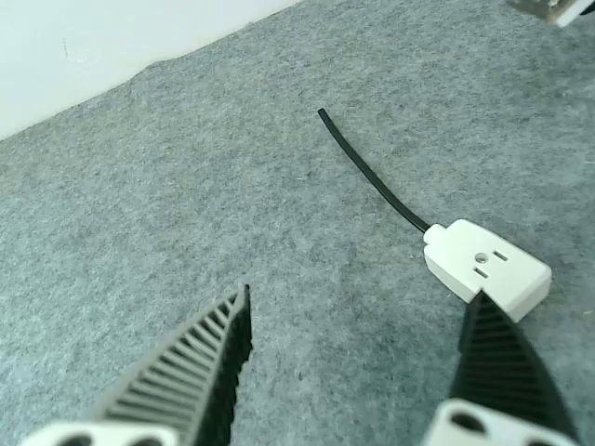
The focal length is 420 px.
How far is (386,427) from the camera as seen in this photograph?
0.184m

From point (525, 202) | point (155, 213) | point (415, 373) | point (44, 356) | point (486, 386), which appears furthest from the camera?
point (155, 213)

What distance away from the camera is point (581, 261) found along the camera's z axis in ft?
0.644

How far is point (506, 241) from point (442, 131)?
87 mm

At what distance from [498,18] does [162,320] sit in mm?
315

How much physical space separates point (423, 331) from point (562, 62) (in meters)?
0.198

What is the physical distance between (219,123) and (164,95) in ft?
0.288

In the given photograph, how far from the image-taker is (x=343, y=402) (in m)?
0.195

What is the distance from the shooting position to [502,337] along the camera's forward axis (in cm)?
9.6

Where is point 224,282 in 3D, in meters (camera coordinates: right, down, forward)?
(-0.043, 0.036, 0.255)

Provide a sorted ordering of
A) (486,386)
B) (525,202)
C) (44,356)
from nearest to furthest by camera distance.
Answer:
(486,386) < (525,202) < (44,356)

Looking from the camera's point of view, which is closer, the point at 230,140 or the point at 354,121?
the point at 354,121

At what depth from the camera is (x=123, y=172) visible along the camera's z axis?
34.7cm

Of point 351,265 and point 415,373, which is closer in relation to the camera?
point 415,373

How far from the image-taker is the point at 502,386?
0.083 m

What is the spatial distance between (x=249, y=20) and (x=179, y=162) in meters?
0.184

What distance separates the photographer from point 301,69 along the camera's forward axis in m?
0.352

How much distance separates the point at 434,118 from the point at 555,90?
0.232 feet

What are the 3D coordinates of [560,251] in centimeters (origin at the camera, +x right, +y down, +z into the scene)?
(12.7, 1.3, 20.2)

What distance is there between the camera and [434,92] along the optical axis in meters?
0.288

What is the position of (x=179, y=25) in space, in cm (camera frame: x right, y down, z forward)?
(-11.2, -19.2, 40.9)

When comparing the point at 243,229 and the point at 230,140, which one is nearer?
the point at 243,229

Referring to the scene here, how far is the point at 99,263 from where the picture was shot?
0.297 m
